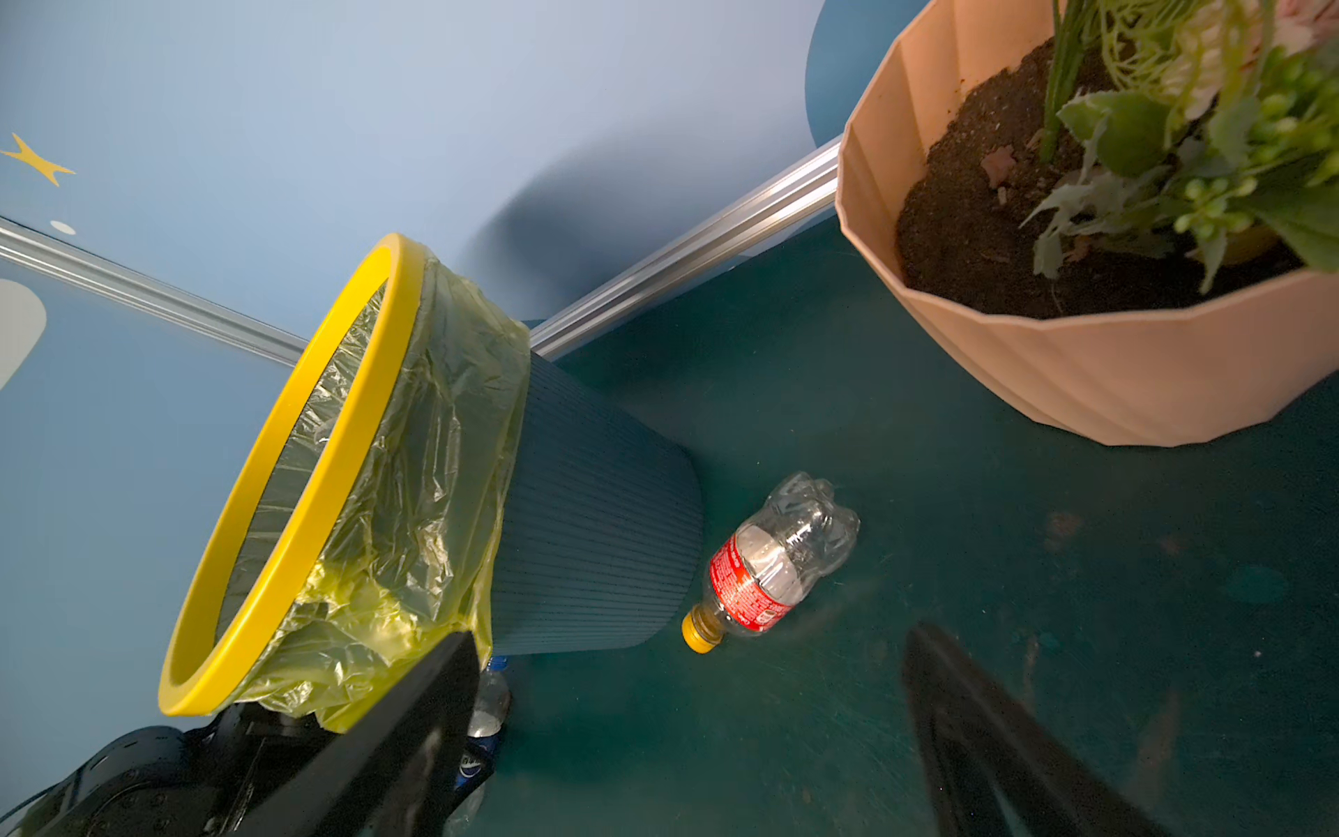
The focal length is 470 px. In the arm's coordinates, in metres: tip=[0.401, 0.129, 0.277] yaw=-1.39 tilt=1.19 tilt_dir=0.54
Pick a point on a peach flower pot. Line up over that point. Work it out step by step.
Peach flower pot: at (1183, 376)
Going straight down, the gripper lands at: (978, 689)
Gap right in the picture ~ 0.117 m
Gap up in the picture ~ 0.077 m
Picture right, in the arm's axes = (cos(yaw), sin(yaw)) = (cos(-1.39), sin(-1.39)) = (0.180, -0.984)
Picture up, in the arm's axes = (-sin(yaw), cos(yaw)) = (0.984, 0.180)
Move = gap right * picture right + gap up * picture up = 0.117 * (0.180, -0.984) + 0.077 * (0.984, 0.180) = (0.097, -0.101) m
New position = tip + move = (0.401, 0.129) + (0.097, -0.101) = (0.498, 0.028) m
Distance to move = sqrt(0.097**2 + (-0.101)**2) = 0.140 m
Lined up before the move (within 0.02 m)? 0.140 >= 0.02, so no
